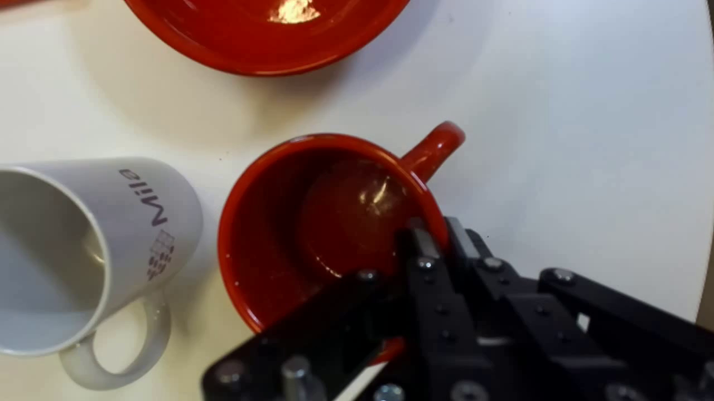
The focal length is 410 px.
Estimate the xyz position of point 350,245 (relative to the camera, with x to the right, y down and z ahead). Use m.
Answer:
(-0.004, 0.025, 0.234)

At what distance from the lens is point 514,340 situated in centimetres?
10.2

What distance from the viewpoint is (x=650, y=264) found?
0.828 ft

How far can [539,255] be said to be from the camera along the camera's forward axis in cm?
25.6

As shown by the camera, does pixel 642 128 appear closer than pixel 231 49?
No

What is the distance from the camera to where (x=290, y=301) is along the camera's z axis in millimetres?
204

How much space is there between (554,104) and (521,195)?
0.056 metres

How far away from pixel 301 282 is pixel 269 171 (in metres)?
0.075

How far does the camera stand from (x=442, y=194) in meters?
0.254

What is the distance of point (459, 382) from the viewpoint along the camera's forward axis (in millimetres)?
75

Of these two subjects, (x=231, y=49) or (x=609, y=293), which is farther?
(x=231, y=49)

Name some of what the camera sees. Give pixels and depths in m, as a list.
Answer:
- grey-white mug (145, 206): 0.204 m

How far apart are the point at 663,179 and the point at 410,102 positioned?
0.158 m

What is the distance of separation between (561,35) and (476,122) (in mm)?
68

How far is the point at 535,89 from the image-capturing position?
24.2 cm

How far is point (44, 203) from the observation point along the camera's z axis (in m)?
0.221

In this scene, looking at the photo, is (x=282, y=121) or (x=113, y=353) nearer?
(x=282, y=121)

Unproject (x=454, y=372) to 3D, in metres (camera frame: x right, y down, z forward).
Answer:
(0.018, 0.032, 0.077)
